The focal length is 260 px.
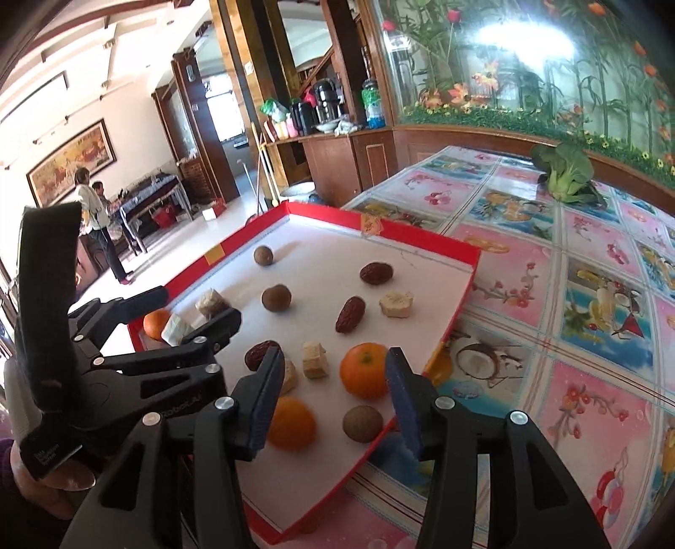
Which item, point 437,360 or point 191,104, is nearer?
point 437,360

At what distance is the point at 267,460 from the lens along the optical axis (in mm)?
124

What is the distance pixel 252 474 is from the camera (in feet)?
0.387

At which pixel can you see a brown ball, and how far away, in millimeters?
[363, 425], 122 millimeters

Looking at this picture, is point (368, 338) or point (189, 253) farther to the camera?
point (189, 253)

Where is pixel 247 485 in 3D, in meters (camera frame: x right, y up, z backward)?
(-0.051, -0.117, -0.112)

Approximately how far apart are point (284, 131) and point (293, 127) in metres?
0.143

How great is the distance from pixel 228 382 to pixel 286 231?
20.7 centimetres

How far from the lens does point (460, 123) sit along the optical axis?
0.994 m

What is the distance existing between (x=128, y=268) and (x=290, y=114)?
2.675m

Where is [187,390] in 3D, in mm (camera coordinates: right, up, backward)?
(-67, -47, -98)

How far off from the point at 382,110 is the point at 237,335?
1439 mm

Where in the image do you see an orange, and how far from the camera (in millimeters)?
(364,370), 137 millimeters

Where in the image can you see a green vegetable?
(568, 173)

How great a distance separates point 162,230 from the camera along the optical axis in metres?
3.152

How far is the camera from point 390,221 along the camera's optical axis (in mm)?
252

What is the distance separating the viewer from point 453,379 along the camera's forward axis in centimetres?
14.9

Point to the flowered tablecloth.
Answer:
(591, 296)

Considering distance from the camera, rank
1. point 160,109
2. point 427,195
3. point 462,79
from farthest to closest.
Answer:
point 160,109 → point 462,79 → point 427,195

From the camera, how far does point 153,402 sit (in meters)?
0.082

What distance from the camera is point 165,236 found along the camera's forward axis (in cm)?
290.6
